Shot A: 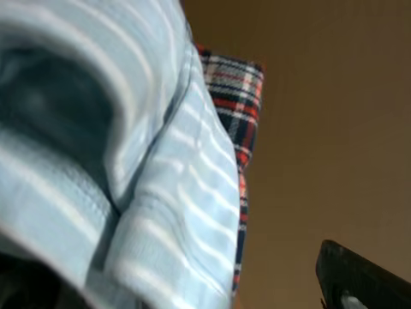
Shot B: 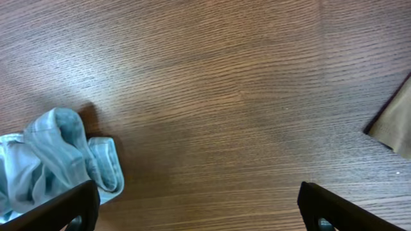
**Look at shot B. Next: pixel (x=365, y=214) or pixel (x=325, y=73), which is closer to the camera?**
Pixel (x=365, y=214)

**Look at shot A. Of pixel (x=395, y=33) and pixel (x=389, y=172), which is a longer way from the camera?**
Pixel (x=389, y=172)

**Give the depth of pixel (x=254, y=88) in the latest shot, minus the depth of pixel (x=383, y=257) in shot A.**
-15.9cm

